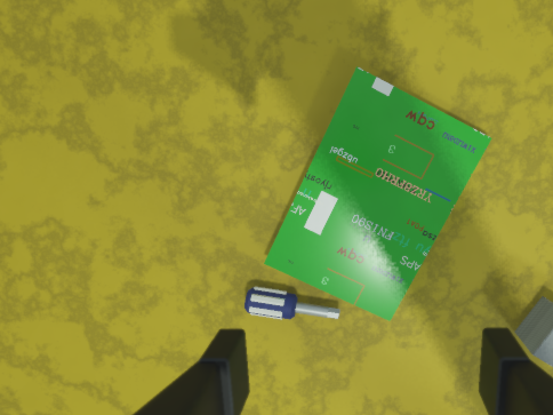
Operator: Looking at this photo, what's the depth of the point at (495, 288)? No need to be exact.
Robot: About 35 centimeters
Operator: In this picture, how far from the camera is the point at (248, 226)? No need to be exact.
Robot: About 38 centimeters
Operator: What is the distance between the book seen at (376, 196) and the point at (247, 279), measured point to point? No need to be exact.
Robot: About 14 centimeters
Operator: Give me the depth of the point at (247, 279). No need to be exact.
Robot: About 39 centimeters
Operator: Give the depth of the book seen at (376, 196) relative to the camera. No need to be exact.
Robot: About 34 centimeters
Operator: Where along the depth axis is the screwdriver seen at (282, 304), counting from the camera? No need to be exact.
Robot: About 36 centimeters
